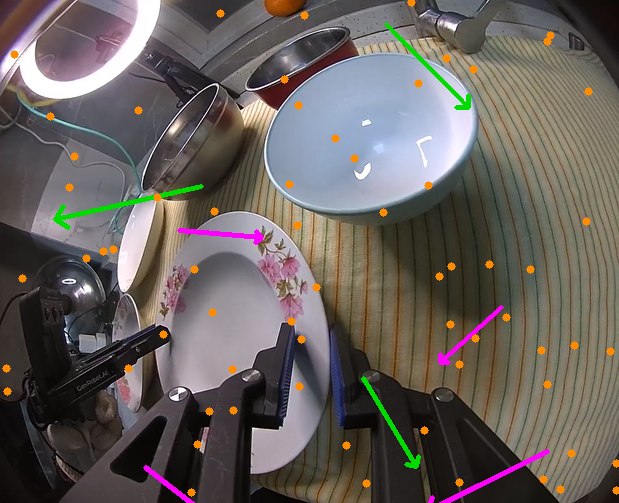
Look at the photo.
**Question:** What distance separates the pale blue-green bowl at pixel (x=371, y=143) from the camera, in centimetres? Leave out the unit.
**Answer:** 14

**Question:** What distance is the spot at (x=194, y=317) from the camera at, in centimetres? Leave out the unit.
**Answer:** 20

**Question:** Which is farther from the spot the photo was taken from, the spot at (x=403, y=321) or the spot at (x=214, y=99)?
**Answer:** spot at (x=214, y=99)

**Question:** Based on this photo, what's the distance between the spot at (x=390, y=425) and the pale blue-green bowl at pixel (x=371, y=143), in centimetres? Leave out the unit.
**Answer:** 15

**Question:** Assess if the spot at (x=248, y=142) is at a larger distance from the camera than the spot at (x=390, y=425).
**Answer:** yes

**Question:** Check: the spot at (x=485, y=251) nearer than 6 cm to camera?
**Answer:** no

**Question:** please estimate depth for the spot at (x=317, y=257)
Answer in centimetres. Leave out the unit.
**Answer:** 15

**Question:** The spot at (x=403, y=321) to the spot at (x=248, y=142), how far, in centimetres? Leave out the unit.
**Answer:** 24

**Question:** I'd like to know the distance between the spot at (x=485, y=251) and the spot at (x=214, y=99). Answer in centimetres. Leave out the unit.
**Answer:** 24

